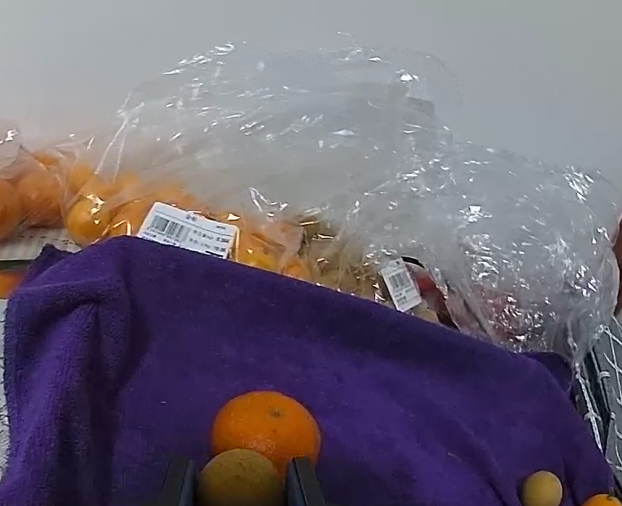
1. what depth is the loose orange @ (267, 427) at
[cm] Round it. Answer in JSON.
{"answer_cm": 15}
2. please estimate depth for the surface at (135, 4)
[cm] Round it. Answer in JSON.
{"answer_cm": 29}
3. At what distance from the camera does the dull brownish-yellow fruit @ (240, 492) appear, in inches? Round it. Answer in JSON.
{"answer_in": 4}
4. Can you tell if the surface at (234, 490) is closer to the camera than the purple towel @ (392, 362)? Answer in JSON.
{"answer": true}
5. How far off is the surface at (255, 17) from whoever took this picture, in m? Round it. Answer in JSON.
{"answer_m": 0.33}
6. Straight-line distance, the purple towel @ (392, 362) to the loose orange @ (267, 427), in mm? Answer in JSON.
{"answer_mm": 140}
